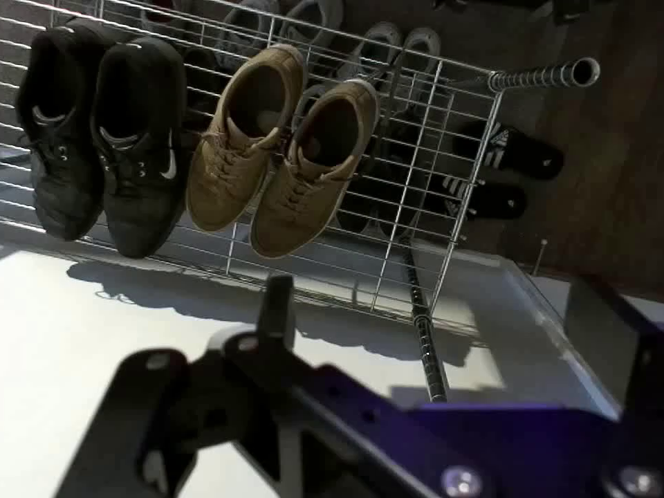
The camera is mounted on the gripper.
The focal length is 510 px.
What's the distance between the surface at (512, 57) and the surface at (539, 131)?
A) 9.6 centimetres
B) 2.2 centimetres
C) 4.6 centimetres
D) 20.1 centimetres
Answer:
D) 20.1 centimetres
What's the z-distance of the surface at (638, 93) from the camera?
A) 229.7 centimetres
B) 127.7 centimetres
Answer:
B) 127.7 centimetres
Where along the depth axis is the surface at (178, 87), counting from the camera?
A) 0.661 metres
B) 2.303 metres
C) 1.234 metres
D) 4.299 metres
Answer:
A) 0.661 metres
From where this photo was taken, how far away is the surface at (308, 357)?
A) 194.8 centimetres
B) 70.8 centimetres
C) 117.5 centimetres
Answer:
B) 70.8 centimetres
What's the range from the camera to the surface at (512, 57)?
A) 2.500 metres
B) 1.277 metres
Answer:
B) 1.277 metres
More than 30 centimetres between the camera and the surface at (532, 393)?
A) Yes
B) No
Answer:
A) Yes
